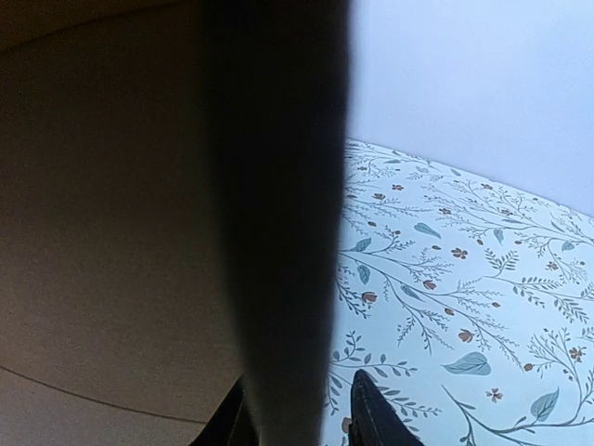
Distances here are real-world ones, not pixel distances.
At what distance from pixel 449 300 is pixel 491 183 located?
0.931 ft

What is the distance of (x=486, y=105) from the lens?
1.274 feet

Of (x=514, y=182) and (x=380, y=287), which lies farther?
(x=514, y=182)

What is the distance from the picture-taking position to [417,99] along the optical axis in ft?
1.51

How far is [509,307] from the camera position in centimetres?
20.7

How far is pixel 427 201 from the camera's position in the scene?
35.8 cm

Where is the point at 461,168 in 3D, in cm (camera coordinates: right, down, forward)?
(26.1, -8.4, 45.5)

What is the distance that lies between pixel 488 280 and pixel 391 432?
225 mm

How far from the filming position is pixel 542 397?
0.448 ft

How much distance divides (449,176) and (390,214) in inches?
6.57

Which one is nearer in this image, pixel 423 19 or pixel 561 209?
pixel 561 209

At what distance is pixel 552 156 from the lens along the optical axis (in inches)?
13.65

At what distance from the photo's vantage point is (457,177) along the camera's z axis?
1.389ft

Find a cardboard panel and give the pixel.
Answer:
[112,233]

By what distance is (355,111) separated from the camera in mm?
544

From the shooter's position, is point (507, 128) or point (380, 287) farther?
point (507, 128)

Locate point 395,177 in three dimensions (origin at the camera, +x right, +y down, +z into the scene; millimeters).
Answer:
(133, -59, 417)

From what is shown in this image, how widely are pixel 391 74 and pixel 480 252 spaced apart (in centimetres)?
33.8
